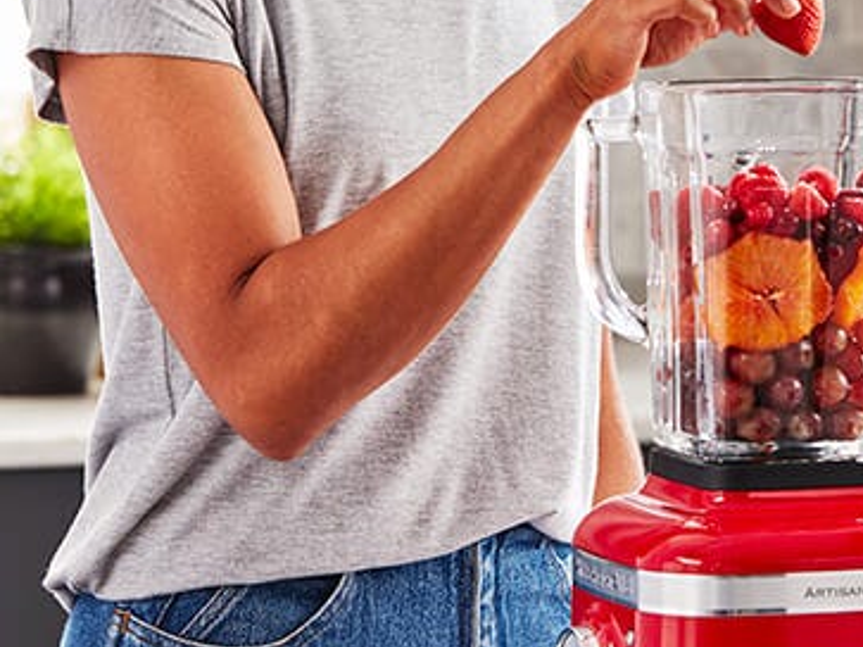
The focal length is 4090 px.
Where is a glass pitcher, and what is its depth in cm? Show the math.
Position in the image: (761, 260)
Endpoints: (747, 84), (780, 455)
Span in pixels = √((780 − 747)² + (455 − 84)²) = 372 px
Actual span ≈ 19.0 cm
Distance from the camera = focal length × actual span / span in pixels = 4090 × 19.0 / 372 = 208.9 cm
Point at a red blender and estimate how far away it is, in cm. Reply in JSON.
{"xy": [766, 493], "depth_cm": 206.3}
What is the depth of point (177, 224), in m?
2.13
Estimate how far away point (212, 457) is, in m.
2.27
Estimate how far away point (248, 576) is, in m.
2.24
